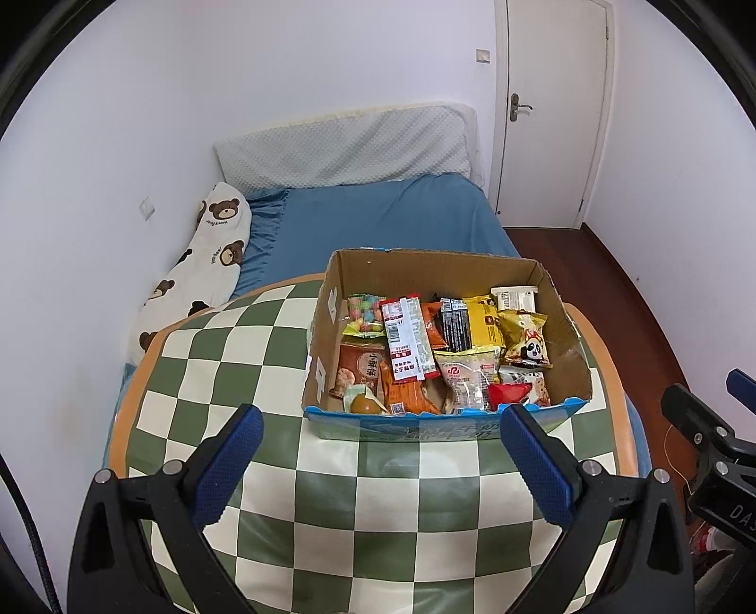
> Length of the straight line joining the bear-print pillow at (199, 269) and the white door at (553, 109)? Round it.
2.12 meters.
> Length of the straight line joining the open cardboard box at (562, 326) and the blue sheet at (378, 217)? Round it.
1.08 meters.
> Length of the straight line joining the checkered table at (227, 378) and the gold panda packet at (527, 340)? Round it.
0.44 meters.
> Length of the straight line joining the candy bag at (364, 314) and the red-and-white packet at (409, 340)? Round it.
0.09 meters.
> Please compare the blue sheet at (378, 217) and the red-and-white packet at (409, 340) and say which is nearer to the camera.
The red-and-white packet.
> What does the red-and-white packet at (409, 340) measure across? Round it.
0.05 meters.
